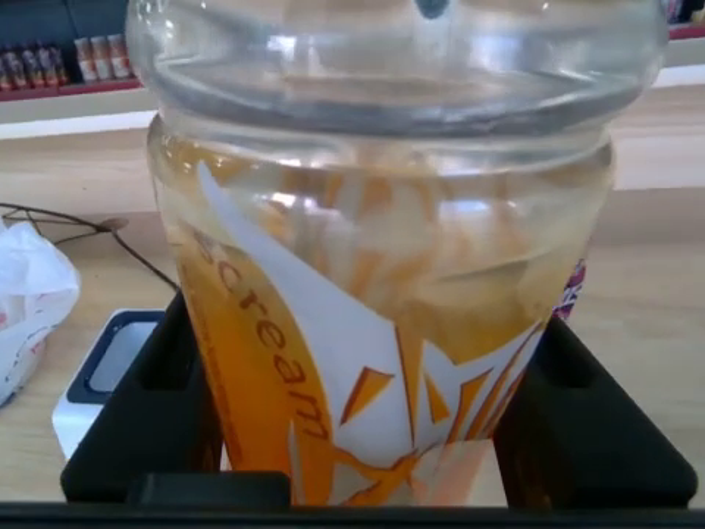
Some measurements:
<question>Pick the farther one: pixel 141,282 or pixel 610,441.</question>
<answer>pixel 141,282</answer>
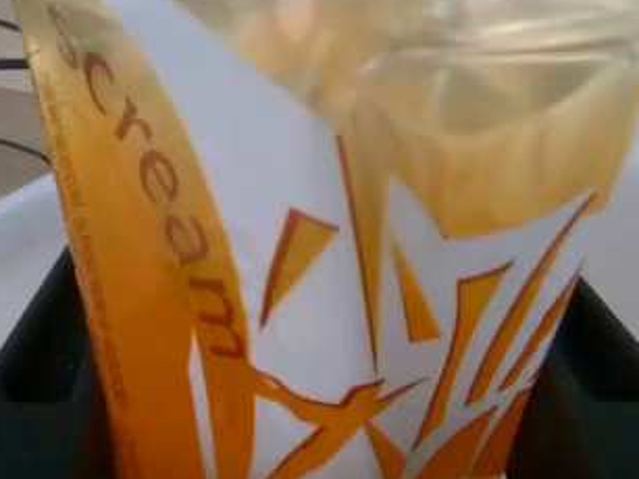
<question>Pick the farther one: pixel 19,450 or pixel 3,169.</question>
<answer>pixel 3,169</answer>
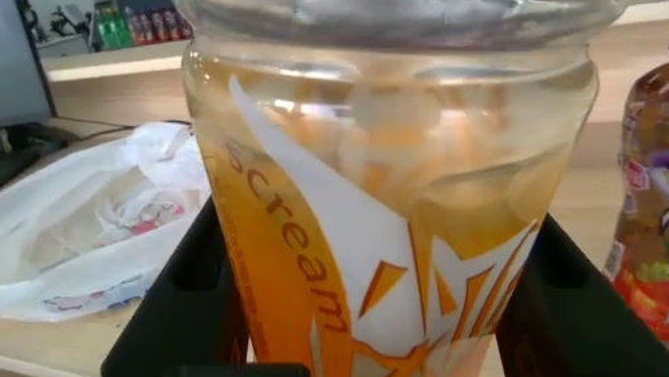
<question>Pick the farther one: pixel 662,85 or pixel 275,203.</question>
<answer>pixel 662,85</answer>
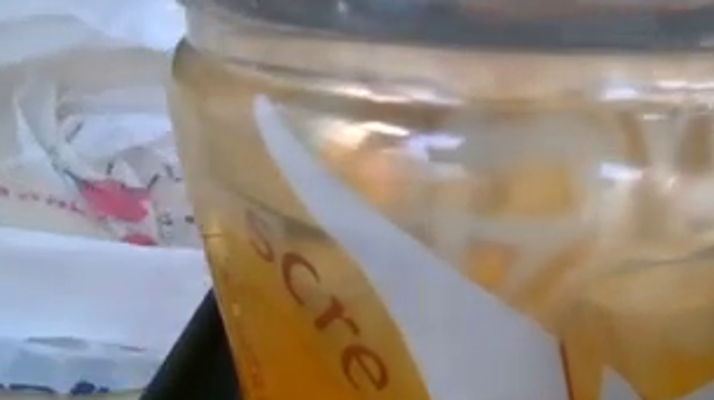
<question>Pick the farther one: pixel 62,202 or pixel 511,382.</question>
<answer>pixel 62,202</answer>
